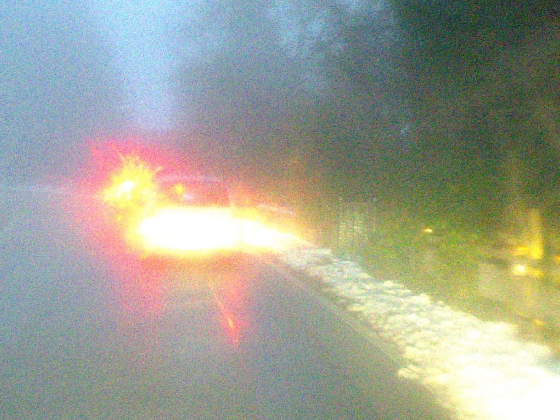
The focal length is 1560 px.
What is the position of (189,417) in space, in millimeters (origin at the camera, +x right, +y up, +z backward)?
(-570, -1294, -9801)

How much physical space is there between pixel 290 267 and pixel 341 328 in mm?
8772

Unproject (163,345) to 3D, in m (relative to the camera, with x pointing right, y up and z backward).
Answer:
(-1.03, -1.18, -13.76)

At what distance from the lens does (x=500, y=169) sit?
50.6 feet

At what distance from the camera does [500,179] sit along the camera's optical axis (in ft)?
50.2

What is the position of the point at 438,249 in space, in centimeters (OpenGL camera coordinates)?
(189, -47, -1867)

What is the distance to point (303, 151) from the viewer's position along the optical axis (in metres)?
35.0

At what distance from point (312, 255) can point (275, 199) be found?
13.3 metres

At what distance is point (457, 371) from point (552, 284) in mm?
1367

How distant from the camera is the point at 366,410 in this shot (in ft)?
33.8

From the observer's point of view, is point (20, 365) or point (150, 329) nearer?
point (20, 365)

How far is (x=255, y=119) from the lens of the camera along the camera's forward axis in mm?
40132

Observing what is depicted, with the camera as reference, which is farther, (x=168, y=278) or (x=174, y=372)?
(x=168, y=278)

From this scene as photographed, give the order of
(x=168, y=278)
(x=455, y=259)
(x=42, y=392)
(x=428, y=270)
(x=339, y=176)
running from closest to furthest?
(x=42, y=392) < (x=455, y=259) < (x=428, y=270) < (x=168, y=278) < (x=339, y=176)

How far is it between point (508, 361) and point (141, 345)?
3.35 meters

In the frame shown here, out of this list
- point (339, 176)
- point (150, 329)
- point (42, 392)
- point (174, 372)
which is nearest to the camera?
point (42, 392)

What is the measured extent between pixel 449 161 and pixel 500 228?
3.85 meters

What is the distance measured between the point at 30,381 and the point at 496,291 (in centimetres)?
550

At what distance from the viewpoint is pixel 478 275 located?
633 inches

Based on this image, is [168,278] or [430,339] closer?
[430,339]

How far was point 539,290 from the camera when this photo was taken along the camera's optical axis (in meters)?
13.4

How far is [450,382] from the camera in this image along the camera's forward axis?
1134 cm

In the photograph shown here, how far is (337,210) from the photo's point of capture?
28047 mm
